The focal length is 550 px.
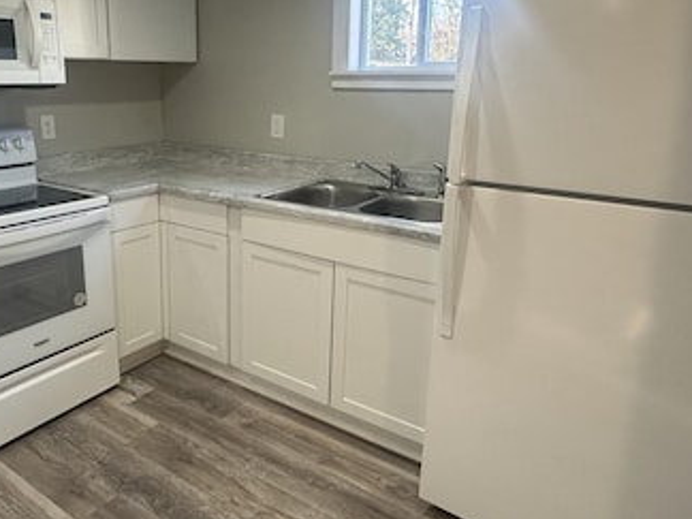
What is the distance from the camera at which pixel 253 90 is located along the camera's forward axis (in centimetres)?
285

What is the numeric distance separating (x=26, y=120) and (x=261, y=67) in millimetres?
1224

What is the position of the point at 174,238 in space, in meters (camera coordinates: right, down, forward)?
(-0.83, -0.11, 2.52)

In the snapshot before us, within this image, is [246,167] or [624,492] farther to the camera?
[246,167]

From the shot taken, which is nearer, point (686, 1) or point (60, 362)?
point (686, 1)

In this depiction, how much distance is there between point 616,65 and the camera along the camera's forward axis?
1364mm

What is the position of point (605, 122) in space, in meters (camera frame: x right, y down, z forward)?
(0.58, -0.33, 1.41)

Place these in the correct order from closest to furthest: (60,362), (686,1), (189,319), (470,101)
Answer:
1. (686,1)
2. (470,101)
3. (60,362)
4. (189,319)

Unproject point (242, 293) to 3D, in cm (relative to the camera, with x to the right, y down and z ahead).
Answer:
(-48, 14, 241)

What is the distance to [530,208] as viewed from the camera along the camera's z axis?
5.06 feet

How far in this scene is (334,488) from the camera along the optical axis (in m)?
2.07

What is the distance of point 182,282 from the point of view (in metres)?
2.57

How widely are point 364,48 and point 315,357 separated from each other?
142 cm

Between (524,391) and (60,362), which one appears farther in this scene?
(60,362)

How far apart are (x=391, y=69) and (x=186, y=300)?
1.42 m

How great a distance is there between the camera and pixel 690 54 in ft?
4.28

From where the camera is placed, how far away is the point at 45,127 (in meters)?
2.54

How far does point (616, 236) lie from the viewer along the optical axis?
147 cm

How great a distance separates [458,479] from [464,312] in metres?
0.55

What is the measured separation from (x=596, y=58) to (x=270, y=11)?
181 cm

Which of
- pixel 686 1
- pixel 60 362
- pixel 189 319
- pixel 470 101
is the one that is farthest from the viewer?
pixel 189 319

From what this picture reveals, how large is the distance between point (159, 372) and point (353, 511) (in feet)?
3.86

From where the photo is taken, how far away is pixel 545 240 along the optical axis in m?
1.55
